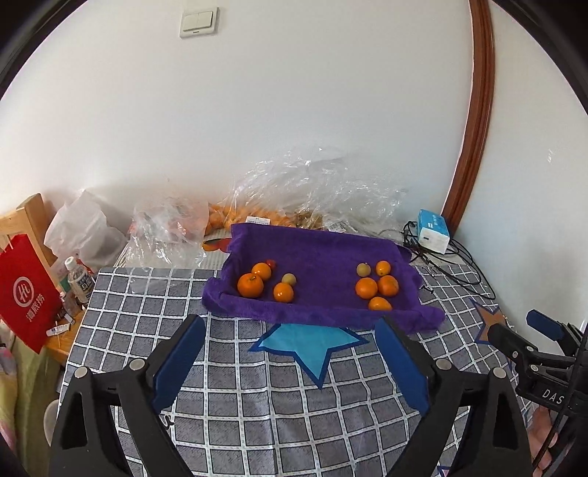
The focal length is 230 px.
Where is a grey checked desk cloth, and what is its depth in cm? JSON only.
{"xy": [246, 413], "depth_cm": 22.0}
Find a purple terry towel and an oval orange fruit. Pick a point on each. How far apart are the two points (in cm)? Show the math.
Purple terry towel: at (323, 260), depth: about 45.4 cm
Oval orange fruit: at (250, 285), depth: about 34.5 cm
Gap across the image: about 13.4 cm
Depth gap = 45.4 - 34.5 = 10.9 cm
Total distance = sqrt(gap across the image^2 + depth gap^2) = sqrt(13.4^2 + 10.9^2) = 17.3 cm
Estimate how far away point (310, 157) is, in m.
0.52
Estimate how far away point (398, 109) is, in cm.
45.7
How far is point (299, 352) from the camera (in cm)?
30.0
